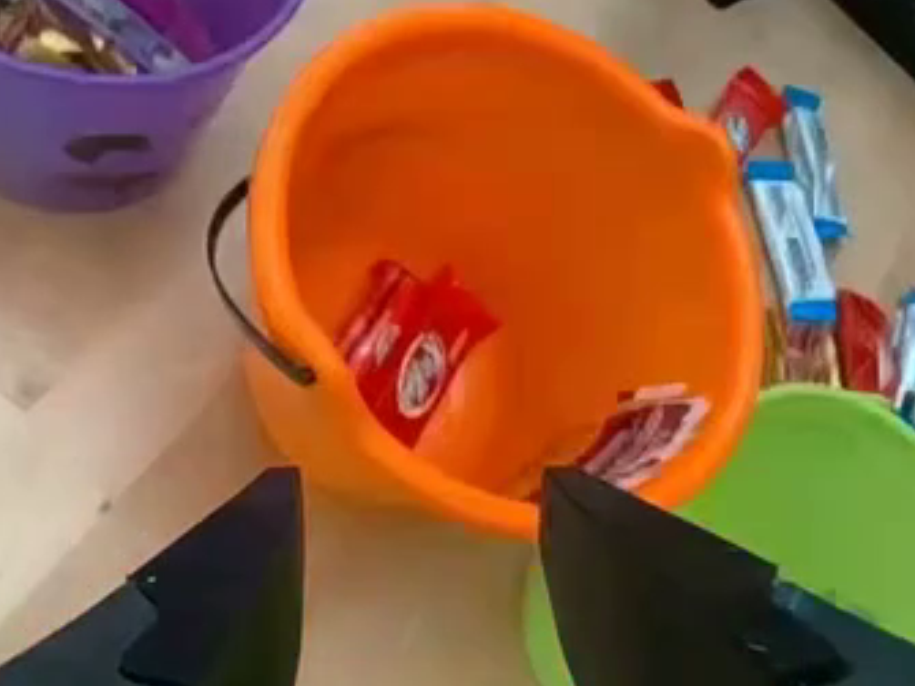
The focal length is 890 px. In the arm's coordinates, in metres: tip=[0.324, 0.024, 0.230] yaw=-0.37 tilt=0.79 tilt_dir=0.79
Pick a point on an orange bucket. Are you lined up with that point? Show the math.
Orange bucket: pixel (512, 277)
Spot straight below the gripper: (125, 637)
Error right in the image ≈ 0.138 m
Error up in the image ≈ 0.144 m
Image right, in the arm's axes = (cos(yaw), sin(yaw)) = (cos(-0.37), sin(-0.37)) = (0.932, -0.362)
Image up, in the arm's axes = (-sin(yaw), cos(yaw)) = (0.362, 0.932)
Move = error right * image right + error up * image up = 0.138 * (0.932, -0.362) + 0.144 * (0.362, 0.932) = (0.181, 0.084) m
Target = tip + move = (0.324, 0.024) + (0.181, 0.084) = (0.505, 0.108) m
Distance to move = sqrt(0.181^2 + 0.084^2) = 0.200 m
Lined up (within 0.02 m)? 0.200 >= 0.02, so no
